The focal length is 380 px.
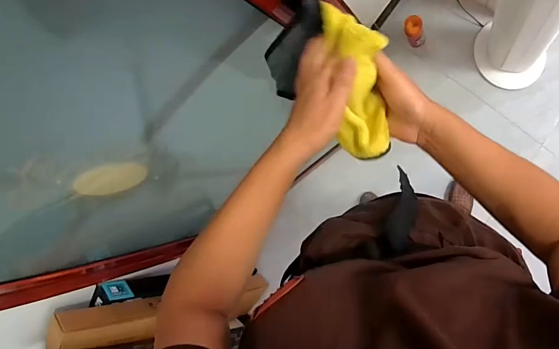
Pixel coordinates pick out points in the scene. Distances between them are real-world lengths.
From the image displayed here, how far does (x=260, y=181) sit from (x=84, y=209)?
0.689 metres

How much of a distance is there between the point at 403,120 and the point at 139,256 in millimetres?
1015

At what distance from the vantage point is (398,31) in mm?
1366

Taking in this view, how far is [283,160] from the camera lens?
1.289 feet

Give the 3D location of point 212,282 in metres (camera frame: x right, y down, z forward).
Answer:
(-0.072, 0.112, 0.381)

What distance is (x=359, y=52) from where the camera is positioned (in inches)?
14.96

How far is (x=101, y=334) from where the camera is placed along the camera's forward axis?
99.1cm

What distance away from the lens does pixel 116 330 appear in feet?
3.405

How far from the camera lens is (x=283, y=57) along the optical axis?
50.0 centimetres

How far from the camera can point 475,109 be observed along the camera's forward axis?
1278 millimetres

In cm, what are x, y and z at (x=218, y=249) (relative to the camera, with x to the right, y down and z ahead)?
(-6.5, 7.7, 38.5)

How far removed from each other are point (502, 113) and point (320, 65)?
112.1cm

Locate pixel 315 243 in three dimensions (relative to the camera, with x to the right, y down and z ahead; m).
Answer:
(0.042, 0.084, 0.460)

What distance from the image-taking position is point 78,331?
925mm

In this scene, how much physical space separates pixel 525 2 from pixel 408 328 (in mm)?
726

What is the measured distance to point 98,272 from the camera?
1.058 meters
